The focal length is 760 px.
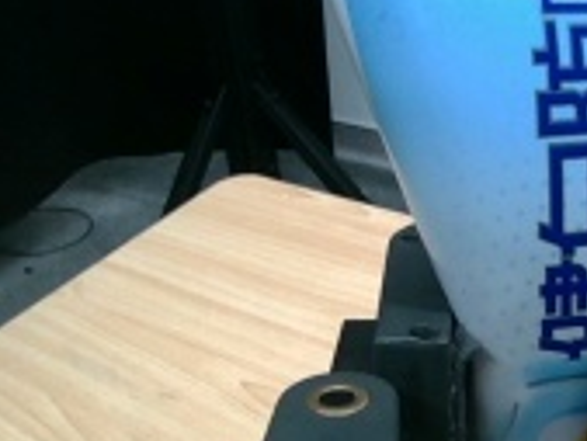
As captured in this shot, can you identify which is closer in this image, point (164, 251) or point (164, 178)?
point (164, 251)

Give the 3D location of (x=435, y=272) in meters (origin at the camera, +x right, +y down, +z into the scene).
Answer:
(0.017, 0.006, 0.089)

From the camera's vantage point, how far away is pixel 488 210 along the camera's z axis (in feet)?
0.240

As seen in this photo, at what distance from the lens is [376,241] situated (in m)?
0.510

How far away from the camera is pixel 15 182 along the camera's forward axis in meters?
1.593

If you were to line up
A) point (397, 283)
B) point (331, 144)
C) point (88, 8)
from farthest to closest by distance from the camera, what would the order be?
point (331, 144), point (88, 8), point (397, 283)

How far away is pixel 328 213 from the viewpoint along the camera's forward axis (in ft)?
1.794

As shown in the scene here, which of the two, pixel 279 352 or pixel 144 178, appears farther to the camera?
pixel 144 178

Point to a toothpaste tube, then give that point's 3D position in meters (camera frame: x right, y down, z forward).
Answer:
[550,144], at (0.024, -0.007, 0.069)

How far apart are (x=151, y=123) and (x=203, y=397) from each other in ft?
4.692

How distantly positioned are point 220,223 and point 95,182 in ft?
4.759

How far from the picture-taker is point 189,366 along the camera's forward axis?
431mm

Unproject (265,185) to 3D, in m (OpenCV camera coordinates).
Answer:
(-0.019, -0.026, 0.594)

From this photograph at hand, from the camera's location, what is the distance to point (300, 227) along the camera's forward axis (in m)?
0.537

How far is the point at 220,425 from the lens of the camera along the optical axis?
1.280 ft

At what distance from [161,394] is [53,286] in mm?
1258

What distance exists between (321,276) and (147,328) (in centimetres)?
10.7

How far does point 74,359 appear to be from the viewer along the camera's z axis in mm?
453
